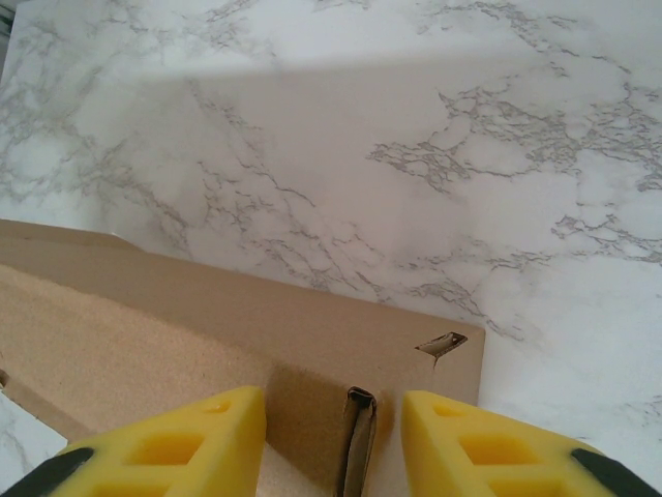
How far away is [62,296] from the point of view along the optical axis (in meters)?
0.147

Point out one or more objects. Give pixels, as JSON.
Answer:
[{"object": "box", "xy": [207, 321]}]

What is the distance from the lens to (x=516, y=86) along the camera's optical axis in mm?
225

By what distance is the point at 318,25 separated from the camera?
0.294 meters

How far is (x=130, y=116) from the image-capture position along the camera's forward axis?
0.388 meters

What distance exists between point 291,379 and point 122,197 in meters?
0.352

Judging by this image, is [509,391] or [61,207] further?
[61,207]

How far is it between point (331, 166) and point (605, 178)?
0.157m

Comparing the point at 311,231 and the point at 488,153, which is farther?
the point at 311,231

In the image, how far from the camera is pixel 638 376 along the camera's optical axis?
0.611ft

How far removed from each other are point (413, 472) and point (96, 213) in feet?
1.339

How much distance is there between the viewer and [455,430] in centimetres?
6.9

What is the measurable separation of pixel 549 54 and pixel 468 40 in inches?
1.85

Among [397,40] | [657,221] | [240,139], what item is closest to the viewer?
[657,221]

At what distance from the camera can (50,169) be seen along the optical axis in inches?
17.63

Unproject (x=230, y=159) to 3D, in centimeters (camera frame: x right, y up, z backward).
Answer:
(-7.9, 7.3, -32.1)

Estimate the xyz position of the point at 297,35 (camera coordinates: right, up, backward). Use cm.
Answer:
(-2.5, 16.2, -30.3)

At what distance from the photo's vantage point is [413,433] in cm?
8.1
